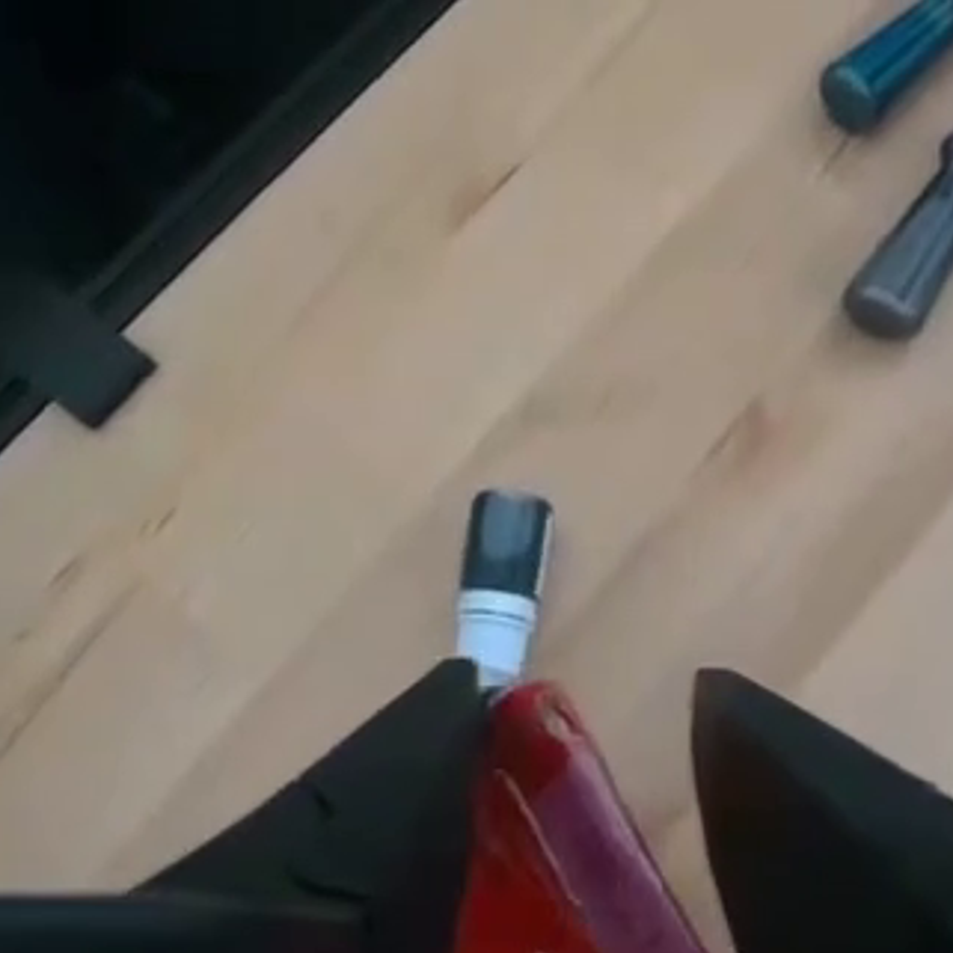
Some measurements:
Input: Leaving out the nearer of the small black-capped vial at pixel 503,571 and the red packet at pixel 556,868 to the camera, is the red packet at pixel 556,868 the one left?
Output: no
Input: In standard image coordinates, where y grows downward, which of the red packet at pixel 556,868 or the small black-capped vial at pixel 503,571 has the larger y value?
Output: the red packet
